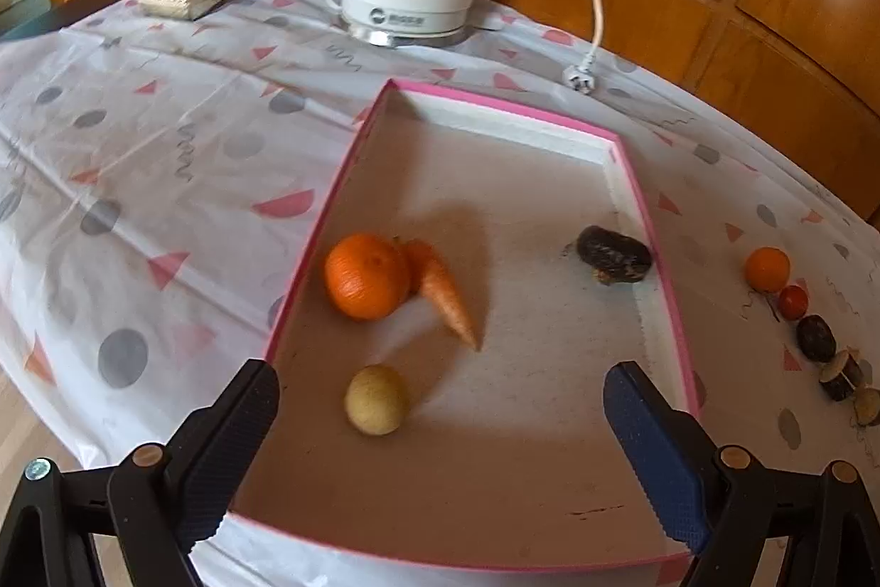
Real-world size, the yellowish round fruit located at (378, 395) vs the small orange located at (366, 270): the larger one is the small orange.
In this photo, the way the yellowish round fruit located at (378, 395) must go, left or right, to reach the dark fruit located at (615, 256) is right.
If the robot picked up the small orange located at (366, 270), it would carry it to the tray located at (505, 468) by moving it to the right in the frame.
In image terms, the vertical direction the dark fruit located at (615, 256) must move to reach the yellowish round fruit located at (378, 395) is down.
Sliding the tray located at (505, 468) over to the dark fruit located at (615, 256) would move it in the image in this vertical direction: up.
